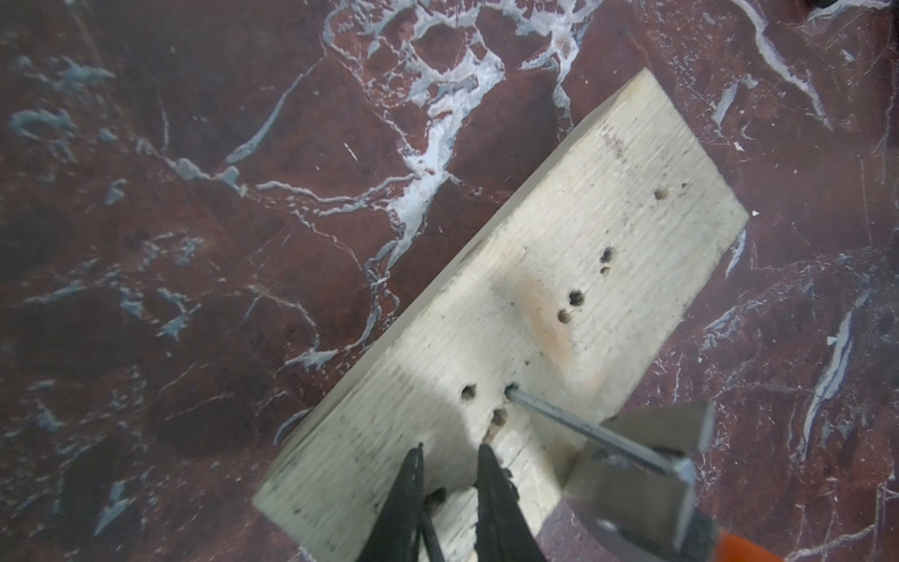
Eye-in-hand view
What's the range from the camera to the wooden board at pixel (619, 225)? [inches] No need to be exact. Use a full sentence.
From where the picture was taken, the wooden board at pixel (619, 225) is about 5 inches away.
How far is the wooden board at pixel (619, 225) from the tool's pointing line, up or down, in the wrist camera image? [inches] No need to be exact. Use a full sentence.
Viewed through the wrist-mounted camera, the wooden board at pixel (619, 225) is displaced vertically from the gripper's boresight by 2 inches up.
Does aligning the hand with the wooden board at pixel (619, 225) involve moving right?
Yes.
